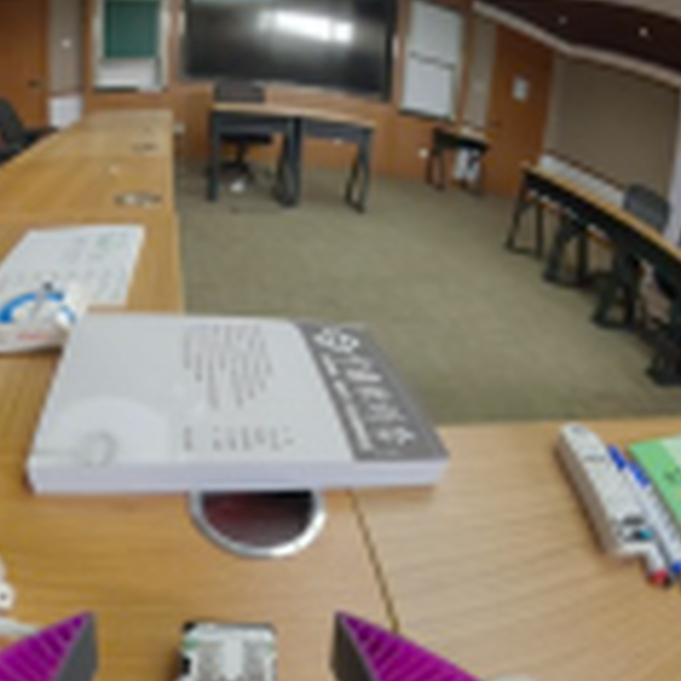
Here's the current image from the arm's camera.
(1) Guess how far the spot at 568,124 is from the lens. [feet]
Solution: 19.7
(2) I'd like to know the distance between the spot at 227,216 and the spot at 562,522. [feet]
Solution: 10.8
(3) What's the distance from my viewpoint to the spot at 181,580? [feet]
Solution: 0.8
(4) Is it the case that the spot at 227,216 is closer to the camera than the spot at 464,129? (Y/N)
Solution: Y
